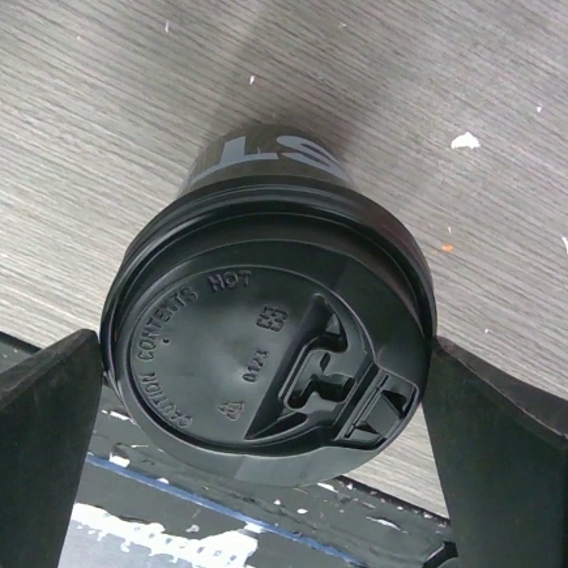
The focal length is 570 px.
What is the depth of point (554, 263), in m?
0.237
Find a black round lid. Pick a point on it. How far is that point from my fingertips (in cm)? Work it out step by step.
Where the fingertips would meet: at (258, 346), depth ≈ 14.9 cm
Black round lid: at (270, 354), depth ≈ 13.6 cm
Forward = object depth - fingertip depth = 13.6 - 14.9 = -1.3 cm
Right of the fingertips ≈ 0.3 cm
Down from the fingertips ≈ 0.0 cm
Total distance = √(forward² + right² + down²) = √((-1.3)² + 0.3² + 0.0²) = 1.3 cm
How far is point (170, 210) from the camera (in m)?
0.132
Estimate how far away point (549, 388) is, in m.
0.275
